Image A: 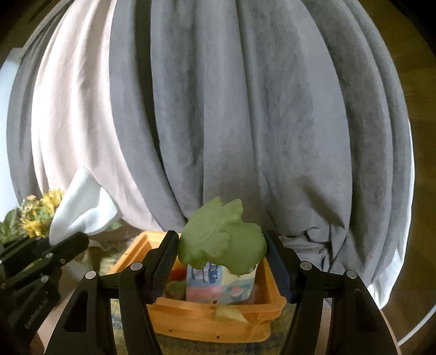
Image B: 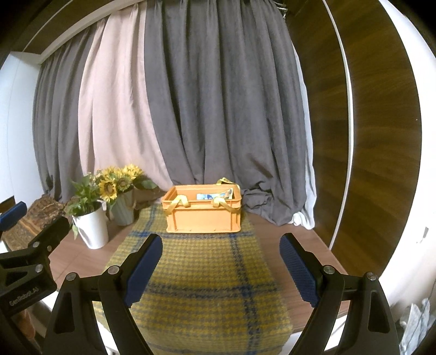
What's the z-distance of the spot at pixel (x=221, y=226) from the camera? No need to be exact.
I'd say 63 centimeters.
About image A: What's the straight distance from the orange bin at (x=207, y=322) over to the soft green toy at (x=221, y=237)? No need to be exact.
roughly 22 centimeters
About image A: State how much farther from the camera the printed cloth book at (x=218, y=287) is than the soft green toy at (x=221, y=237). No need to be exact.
It's 19 centimeters deeper.
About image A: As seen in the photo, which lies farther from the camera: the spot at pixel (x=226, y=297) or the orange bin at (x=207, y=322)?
The spot at pixel (x=226, y=297), I'd say.
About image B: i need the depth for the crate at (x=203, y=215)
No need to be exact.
It's about 61 centimeters away.
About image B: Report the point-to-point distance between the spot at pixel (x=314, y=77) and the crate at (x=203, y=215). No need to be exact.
It comes to 71 centimeters.
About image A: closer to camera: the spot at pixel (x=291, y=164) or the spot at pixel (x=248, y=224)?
The nearer one is the spot at pixel (x=248, y=224).
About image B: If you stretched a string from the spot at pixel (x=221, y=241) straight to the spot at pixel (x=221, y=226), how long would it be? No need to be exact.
approx 6 centimeters
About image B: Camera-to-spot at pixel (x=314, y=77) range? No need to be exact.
About 48 centimeters.
